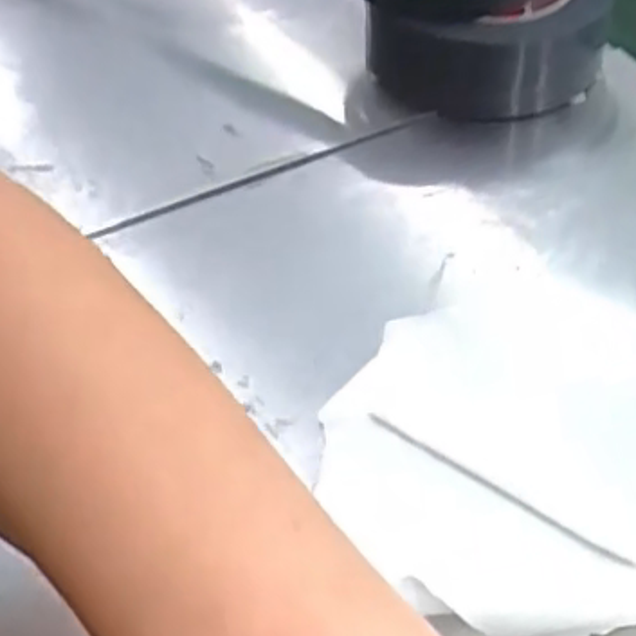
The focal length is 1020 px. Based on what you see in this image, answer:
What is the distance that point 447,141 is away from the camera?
1.664 ft

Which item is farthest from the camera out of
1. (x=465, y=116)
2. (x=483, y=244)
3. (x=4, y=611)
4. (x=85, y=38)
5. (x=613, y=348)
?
(x=85, y=38)

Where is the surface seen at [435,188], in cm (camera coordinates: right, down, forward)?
(5.7, -6.3, 49.6)

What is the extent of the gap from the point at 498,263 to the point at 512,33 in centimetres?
12.7

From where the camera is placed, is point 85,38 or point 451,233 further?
point 85,38

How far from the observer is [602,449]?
0.36m

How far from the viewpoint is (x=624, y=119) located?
19.68 inches

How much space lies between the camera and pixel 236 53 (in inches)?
21.98

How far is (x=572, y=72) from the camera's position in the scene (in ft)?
1.64

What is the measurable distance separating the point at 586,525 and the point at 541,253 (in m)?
0.14

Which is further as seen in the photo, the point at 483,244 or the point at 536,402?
the point at 483,244

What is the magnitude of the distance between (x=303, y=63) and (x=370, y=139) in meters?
0.11

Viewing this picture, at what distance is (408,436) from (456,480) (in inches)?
0.99

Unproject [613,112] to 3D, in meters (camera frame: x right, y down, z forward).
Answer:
(0.149, -0.104, 0.507)

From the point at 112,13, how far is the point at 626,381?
1.218 feet

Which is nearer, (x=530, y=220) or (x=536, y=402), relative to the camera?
(x=536, y=402)

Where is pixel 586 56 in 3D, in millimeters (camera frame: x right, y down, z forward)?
(133, -130, 501)

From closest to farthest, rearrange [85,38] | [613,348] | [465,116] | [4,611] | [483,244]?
[4,611] < [613,348] < [483,244] < [465,116] < [85,38]

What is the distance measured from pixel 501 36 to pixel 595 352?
0.17 metres

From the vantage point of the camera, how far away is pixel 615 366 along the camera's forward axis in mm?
389

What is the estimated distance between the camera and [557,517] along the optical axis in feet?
1.11

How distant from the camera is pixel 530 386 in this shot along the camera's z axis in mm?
374

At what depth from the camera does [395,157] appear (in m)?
0.50
